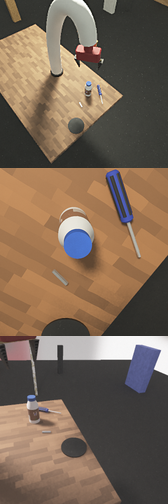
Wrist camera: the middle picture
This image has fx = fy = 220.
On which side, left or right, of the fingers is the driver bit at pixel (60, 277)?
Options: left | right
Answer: left
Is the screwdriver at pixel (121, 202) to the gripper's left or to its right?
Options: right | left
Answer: right
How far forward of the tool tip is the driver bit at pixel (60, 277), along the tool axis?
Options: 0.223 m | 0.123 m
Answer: 0.223 m
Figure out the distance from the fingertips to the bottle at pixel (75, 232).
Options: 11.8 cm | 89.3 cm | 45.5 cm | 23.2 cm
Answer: 11.8 cm
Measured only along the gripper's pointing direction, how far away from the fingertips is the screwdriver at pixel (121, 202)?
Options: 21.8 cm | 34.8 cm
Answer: 21.8 cm
